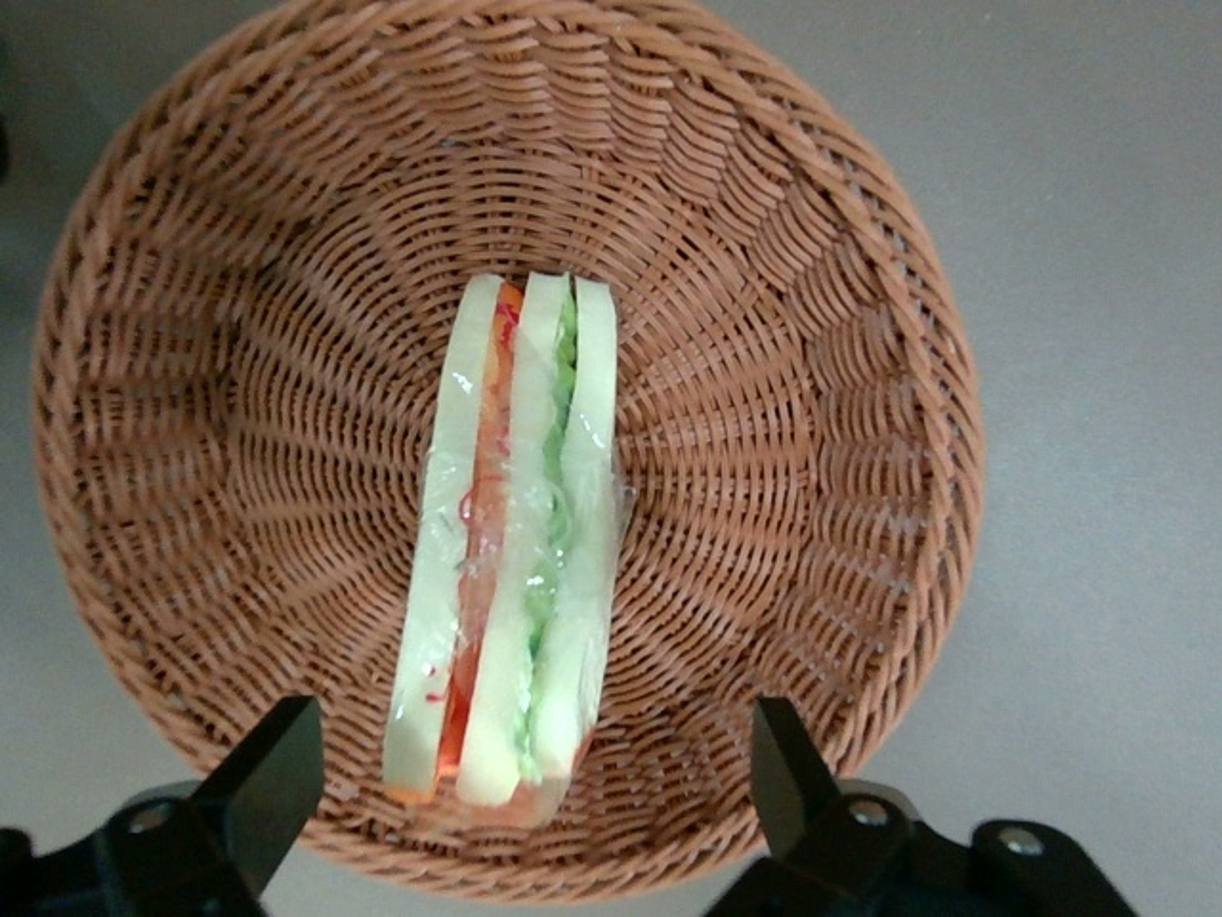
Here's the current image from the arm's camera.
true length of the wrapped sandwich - 15.4 cm
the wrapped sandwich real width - 5.1 cm
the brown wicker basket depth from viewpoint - 26.3 cm
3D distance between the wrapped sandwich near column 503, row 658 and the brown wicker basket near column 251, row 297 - 17.4 cm
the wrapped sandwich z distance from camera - 17.1 cm
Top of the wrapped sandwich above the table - 12.6 cm
